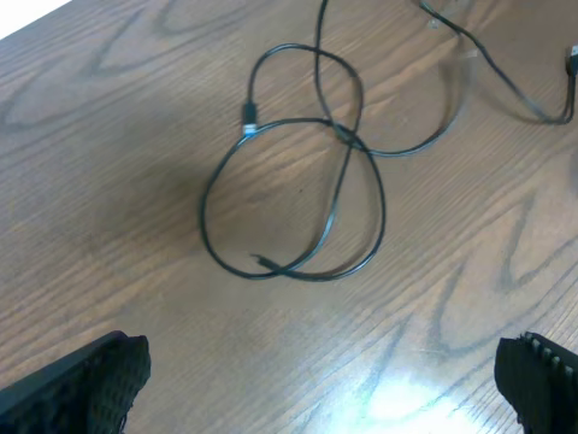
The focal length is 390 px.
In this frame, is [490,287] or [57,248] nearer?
[490,287]

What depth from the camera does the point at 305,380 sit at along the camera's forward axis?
356 mm

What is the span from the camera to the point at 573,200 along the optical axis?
39.3 centimetres

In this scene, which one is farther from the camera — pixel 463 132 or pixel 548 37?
pixel 548 37

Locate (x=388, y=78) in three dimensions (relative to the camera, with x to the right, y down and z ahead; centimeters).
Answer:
(11.7, -16.1, 44.7)

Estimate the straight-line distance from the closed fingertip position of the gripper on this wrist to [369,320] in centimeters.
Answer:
29.0

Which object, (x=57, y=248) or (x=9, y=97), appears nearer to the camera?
(x=57, y=248)

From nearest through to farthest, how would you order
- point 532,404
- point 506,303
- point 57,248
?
point 532,404 → point 506,303 → point 57,248

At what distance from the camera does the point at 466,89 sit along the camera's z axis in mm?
438

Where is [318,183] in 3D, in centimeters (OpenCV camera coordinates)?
(3.2, -3.5, 41.2)

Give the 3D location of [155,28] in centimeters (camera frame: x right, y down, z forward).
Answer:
(-15.7, -22.5, 48.1)

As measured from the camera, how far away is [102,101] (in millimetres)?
453

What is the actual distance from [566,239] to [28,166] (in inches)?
22.39

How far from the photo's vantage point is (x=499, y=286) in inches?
14.61

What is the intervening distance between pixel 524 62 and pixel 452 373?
0.373 meters

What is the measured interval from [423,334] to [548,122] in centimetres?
28.6

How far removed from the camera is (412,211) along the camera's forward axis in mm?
398

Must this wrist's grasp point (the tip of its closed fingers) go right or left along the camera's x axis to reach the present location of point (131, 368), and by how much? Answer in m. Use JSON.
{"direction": "left", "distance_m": 0.048}

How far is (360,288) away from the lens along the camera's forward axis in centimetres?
37.8

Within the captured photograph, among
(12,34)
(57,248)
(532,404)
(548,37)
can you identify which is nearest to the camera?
(532,404)

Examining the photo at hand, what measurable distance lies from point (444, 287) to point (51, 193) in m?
0.410

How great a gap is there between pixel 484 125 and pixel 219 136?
0.297 metres

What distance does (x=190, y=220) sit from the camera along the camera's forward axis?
40.7 cm

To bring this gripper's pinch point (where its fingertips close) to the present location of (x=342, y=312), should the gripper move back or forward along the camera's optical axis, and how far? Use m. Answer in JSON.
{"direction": "forward", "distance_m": 0.277}

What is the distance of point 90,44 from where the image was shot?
1.566ft

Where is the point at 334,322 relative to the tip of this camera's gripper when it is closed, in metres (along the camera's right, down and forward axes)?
(0.035, 0.066, 0.275)

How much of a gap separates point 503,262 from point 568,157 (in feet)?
0.496
